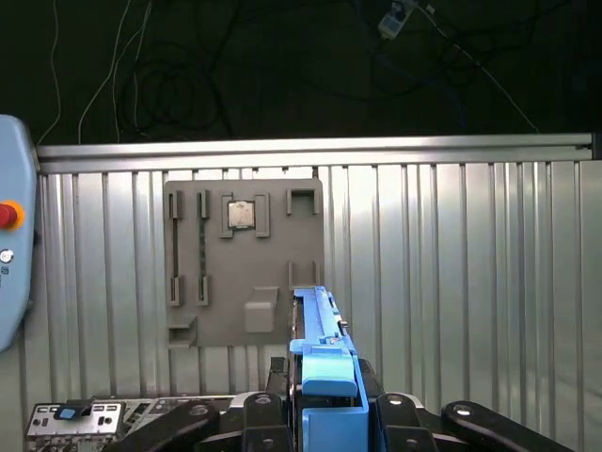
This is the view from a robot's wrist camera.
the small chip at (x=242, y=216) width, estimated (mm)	32
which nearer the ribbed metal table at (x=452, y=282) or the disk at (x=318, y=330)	disk
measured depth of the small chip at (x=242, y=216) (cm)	47.7
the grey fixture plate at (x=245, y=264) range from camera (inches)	19.2
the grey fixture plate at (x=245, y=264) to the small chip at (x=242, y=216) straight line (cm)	6.3
